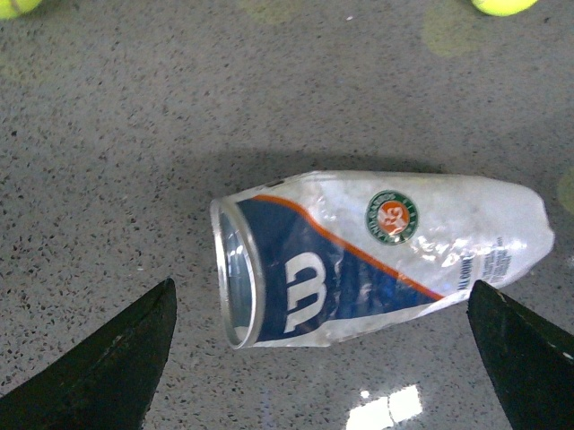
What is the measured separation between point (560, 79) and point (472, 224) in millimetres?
257

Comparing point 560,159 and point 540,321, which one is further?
point 560,159

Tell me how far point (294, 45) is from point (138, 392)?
0.810ft

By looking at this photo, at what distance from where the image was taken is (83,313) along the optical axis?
0.187m

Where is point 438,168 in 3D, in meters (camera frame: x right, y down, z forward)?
(0.121, -0.041, 0.286)

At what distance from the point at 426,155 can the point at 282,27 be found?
147 millimetres

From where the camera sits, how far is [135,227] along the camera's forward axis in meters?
0.203

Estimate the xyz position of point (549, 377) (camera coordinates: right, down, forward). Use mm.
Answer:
(54, 33, 73)

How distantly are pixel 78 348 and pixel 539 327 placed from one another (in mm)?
99

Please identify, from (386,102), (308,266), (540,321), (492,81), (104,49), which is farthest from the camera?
(492,81)

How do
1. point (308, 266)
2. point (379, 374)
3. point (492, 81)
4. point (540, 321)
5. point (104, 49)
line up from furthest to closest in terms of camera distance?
point (492, 81), point (379, 374), point (104, 49), point (308, 266), point (540, 321)

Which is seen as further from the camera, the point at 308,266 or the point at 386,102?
the point at 386,102

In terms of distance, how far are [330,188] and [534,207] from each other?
152mm

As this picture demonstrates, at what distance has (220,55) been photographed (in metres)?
0.239

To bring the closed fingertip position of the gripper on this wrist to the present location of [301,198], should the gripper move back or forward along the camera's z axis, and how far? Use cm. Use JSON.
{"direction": "forward", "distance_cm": 7.0}

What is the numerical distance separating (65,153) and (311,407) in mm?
210

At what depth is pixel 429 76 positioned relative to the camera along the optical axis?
0.297 metres

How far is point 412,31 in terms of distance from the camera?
298 millimetres

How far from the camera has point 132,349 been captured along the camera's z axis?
76mm

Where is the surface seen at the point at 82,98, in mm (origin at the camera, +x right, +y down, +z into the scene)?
(-119, -71, 207)

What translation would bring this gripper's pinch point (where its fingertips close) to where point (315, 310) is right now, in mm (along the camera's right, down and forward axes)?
(5, 21, 68)

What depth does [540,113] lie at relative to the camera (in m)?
0.332

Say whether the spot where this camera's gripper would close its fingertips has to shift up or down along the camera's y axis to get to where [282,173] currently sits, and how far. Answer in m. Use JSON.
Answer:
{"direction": "up", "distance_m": 0.052}

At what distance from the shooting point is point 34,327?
17.9 centimetres

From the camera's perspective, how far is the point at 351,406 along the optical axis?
232mm

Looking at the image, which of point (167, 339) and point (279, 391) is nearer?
point (167, 339)

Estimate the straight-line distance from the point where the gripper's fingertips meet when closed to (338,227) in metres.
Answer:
0.079
